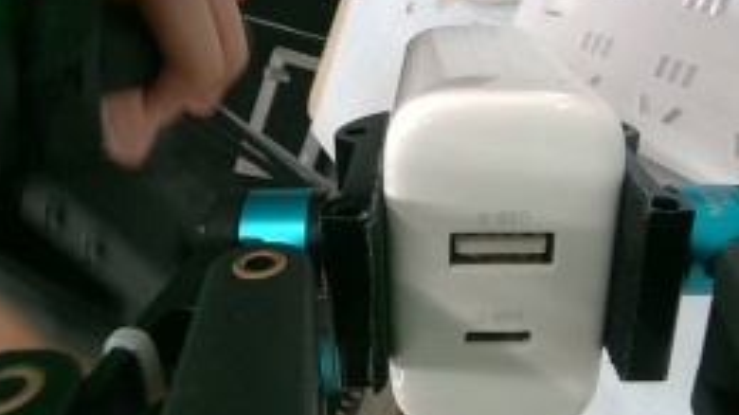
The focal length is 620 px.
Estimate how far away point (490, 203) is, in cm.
8.7
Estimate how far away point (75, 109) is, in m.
0.147
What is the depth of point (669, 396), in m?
0.220
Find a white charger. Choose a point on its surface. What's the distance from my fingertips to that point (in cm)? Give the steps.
Where the fingertips would meet: at (468, 200), depth ~ 11.2 cm
White charger: at (507, 143), depth ~ 8.4 cm
Ahead = object depth - fingertip depth = 8.4 - 11.2 = -2.8 cm
Right of the fingertips ~ 0.3 cm
Down from the fingertips ~ -0.9 cm
Distance = sqrt(ahead**2 + right**2 + down**2) = sqrt((-2.8)**2 + 0.3**2 + (-0.9)**2) = 3.0 cm
